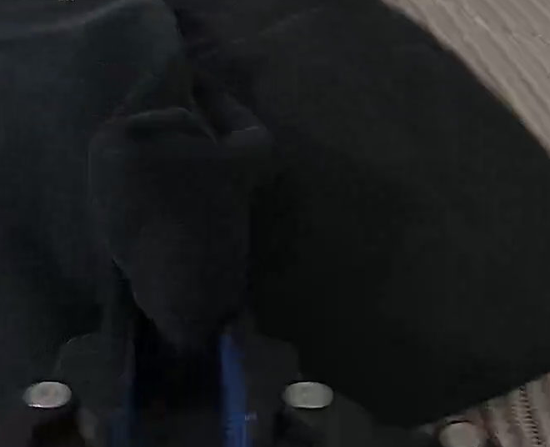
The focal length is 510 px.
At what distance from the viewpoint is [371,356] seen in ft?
0.484

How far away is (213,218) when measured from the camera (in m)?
0.114

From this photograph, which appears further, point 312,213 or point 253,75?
point 253,75

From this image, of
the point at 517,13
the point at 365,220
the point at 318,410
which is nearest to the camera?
the point at 318,410

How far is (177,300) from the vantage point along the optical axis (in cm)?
10.6

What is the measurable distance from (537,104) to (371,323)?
6.18 inches

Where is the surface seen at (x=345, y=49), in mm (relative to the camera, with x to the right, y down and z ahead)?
(37, -84, 243)

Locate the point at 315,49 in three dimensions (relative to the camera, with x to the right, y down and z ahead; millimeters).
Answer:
(22, -85, 246)

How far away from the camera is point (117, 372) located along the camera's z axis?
0.278 ft

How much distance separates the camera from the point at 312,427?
0.075 m

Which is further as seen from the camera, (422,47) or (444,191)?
(422,47)

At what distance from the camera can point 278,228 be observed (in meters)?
0.177

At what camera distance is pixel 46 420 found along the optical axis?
2.75 inches

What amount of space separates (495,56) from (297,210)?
167 mm

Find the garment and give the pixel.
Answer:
[173, 199]

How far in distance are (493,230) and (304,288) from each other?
2.73 inches

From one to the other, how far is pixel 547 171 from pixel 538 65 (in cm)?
9.9

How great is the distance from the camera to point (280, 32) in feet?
0.857
